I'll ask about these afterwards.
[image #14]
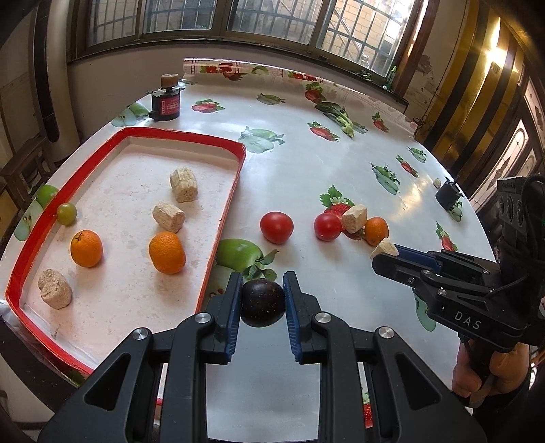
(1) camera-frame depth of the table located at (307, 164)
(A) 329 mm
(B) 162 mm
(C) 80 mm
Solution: A
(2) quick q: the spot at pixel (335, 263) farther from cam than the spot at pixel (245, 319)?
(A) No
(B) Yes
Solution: B
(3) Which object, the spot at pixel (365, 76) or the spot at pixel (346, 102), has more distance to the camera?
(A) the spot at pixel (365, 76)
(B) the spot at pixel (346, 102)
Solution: A
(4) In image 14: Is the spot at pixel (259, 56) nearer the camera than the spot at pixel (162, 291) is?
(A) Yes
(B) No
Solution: B
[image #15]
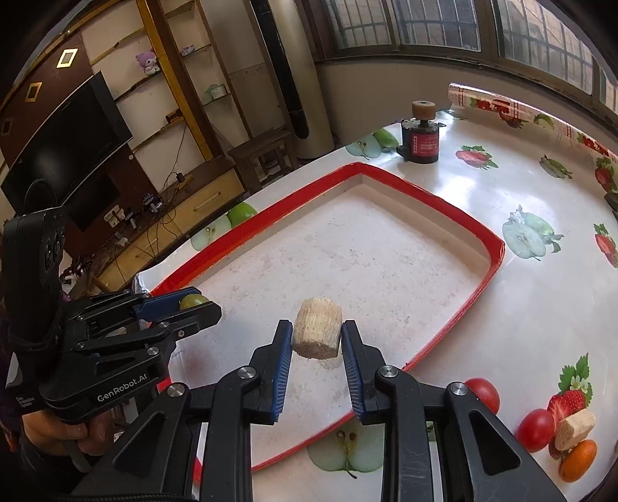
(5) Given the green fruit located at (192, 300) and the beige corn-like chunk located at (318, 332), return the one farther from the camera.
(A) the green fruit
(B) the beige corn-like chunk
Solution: A
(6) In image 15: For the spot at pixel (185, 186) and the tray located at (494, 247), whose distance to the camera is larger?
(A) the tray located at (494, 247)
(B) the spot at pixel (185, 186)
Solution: B
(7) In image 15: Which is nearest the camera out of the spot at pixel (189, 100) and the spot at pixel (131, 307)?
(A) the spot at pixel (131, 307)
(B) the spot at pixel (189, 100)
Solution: A
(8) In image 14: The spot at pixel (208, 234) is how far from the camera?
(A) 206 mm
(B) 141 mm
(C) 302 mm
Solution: A
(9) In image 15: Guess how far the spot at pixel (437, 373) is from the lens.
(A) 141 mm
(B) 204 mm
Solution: A
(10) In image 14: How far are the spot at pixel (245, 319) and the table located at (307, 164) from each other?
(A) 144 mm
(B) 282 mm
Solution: B
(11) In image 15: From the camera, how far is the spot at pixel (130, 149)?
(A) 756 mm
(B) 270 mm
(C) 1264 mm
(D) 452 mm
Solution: C
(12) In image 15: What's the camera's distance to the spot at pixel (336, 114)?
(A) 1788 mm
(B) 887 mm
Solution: A
